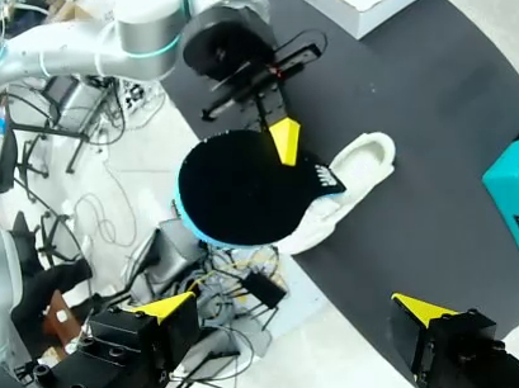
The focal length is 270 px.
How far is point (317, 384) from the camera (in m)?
1.363
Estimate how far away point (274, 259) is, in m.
1.217
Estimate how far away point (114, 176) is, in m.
1.490
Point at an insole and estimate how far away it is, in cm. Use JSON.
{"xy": [249, 189], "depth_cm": 17.8}
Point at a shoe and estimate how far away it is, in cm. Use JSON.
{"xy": [354, 165], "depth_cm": 46.7}
